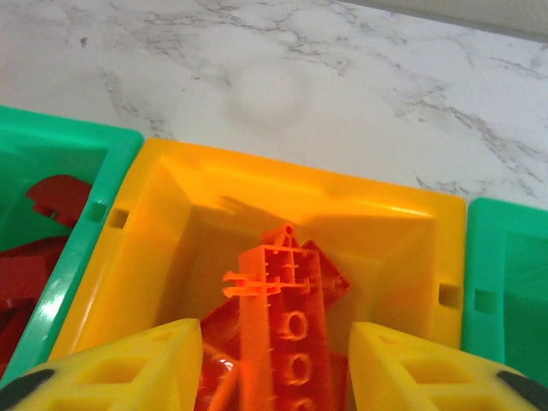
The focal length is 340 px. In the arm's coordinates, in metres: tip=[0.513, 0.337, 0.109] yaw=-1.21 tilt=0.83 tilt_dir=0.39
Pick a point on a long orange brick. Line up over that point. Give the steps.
Long orange brick: at (282, 317)
Where the gripper would land: (279, 341)
Offset right in the image ≈ 0.002 m
Offset up in the image ≈ 0.009 m
Image right, in the arm's axes = (cos(yaw), sin(yaw)) = (cos(-1.21), sin(-1.21)) = (0.353, -0.936)
Image up, in the arm's axes = (-sin(yaw), cos(yaw)) = (0.936, 0.353)
Move = offset right · image right + offset up · image up = 0.002 · (0.353, -0.936) + 0.009 · (0.936, 0.353) = (0.009, 0.001) m
New position = tip + move = (0.513, 0.337) + (0.009, 0.001) = (0.522, 0.338) m
Length of the move = √(0.009² + 0.001²) = 0.009 m
Lined up to begin with (within 0.02 m)? 0.009 < 0.02, so yes
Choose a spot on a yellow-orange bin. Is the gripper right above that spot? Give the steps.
Yellow-orange bin: at (214, 197)
Where the gripper would land: (279, 341)
Offset right in the image ≈ -0.028 m
Offset up in the image ≈ 0.057 m
Image right, in the arm's axes = (cos(yaw), sin(yaw)) = (cos(-1.21), sin(-1.21)) = (0.353, -0.936)
Image up, in the arm's axes = (-sin(yaw), cos(yaw)) = (0.936, 0.353)
Move = offset right · image right + offset up · image up = -0.028 · (0.353, -0.936) + 0.057 · (0.936, 0.353) = (0.043, 0.046) m
New position = tip + move = (0.513, 0.337) + (0.043, 0.046) = (0.556, 0.383) m
Length of the move = √(0.043² + 0.046²) = 0.063 m
Lined up (within 0.02 m)? 0.063 ≥ 0.02, so no
